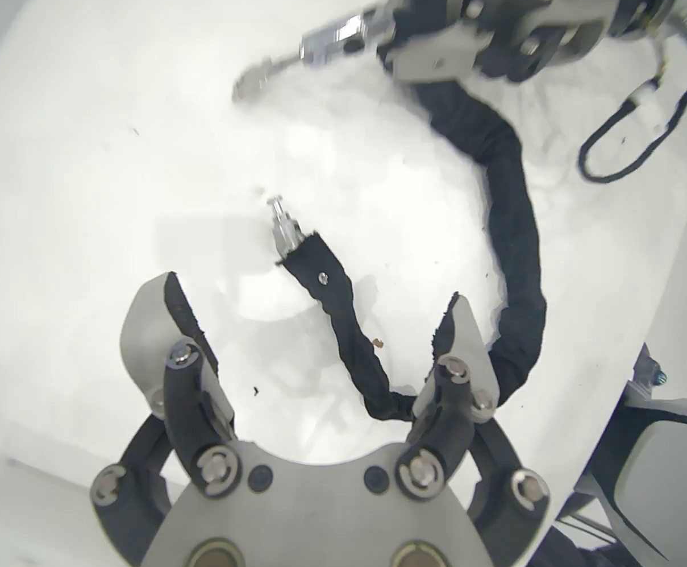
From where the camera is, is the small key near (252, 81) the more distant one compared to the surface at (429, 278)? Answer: no
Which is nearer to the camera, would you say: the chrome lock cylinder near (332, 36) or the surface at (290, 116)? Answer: the chrome lock cylinder near (332, 36)
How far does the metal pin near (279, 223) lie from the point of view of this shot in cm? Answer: 17.6 centimeters
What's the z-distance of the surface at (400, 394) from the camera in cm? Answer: 20.4 centimeters
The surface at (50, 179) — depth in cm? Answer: 13.7 centimeters
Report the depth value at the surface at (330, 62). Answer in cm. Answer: 17.8 centimeters
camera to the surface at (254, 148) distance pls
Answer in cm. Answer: 17.0 centimeters
